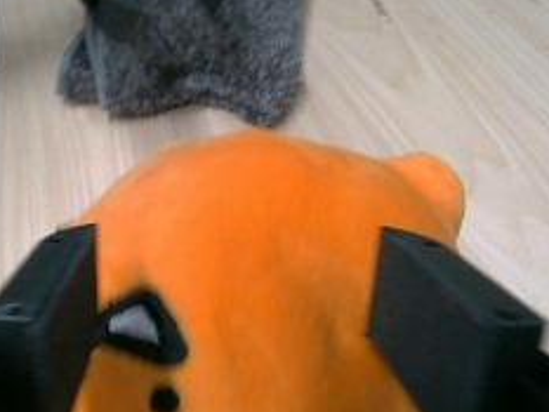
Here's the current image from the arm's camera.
The nearer to the camera, of the spot at (349, 248) and the spot at (543, 354), is the spot at (543, 354).
Measured in 3D, the distance from the spot at (349, 248) to the spot at (187, 229) is 3.3 cm.
Depth comparison of the spot at (22, 184) and the spot at (189, 307): the farther is the spot at (22, 184).
Between the spot at (187, 229) and the spot at (239, 92), the object deeper in the scene is the spot at (239, 92).
By my estimate, the spot at (425, 149) is 27.0 cm from the camera.
The spot at (22, 184) lies at a distance from the spot at (239, 92) of about 13.2 cm.
Measured in 3D, the distance from the spot at (425, 149) to the spot at (543, 354) is 20.6 cm.
